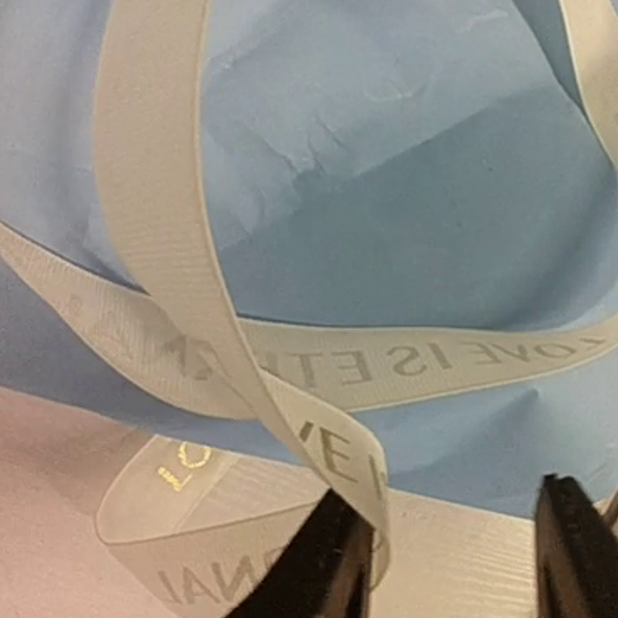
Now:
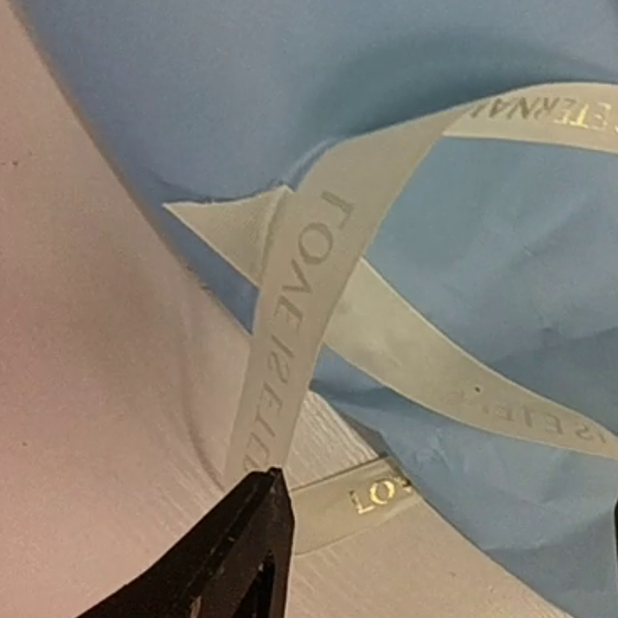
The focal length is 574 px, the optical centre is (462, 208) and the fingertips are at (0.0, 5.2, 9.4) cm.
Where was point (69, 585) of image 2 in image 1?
out of view
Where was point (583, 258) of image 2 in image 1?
[333, 42]
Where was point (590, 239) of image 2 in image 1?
[338, 15]
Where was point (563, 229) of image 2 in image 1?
[283, 12]
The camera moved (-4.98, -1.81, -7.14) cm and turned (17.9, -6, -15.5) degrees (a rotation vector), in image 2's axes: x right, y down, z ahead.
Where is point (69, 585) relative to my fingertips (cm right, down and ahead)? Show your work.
Match in image 1: out of view, so can't triangulate
Depth ≈ 13.7 cm
Right of the camera ≈ -13.7 cm
Down from the camera ≈ 13.1 cm
Offset = (right, down, depth) - fingertips = (-13.7, 13.1, 13.7) - (0.0, 5.2, 9.4) = (-13.7, 7.9, 4.3) cm
Between the fingers? no
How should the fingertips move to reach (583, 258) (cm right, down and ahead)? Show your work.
Match in image 1: (333, 42)
Lens distortion: small
With the camera's turn undone = (333, 42) rotated by (-17.9, 6, 15.5) degrees = (422, 206)
Disparity in x = 422 - 583 = -161 px
Pixels from centre = 422 - 462 = -40 px
Depth = (focal length × move right - pixels from centre × move ahead) / disparity = (574 × (-4.98) - (-40) × (-7.14)) / (-161) = (-2858.52 - 285.6) / (-161) = -3144.12 / (-161) = 19.5 cm
Right of the camera = (x - centre x) × depth / focal length = (583 - 462) × 19.5 / 574 = 4.1 cm
Down from the camera = (y - centre y) × depth / focal length = (258 - 208) × 19.5 / 574 = 1.7 cm
Offset = (right, down, depth) - fingertips = (4.1, 1.7, 19.5) - (0.0, 5.2, 9.4) = (4.1, -3.5, 10.1) cm
Between the fingers? no
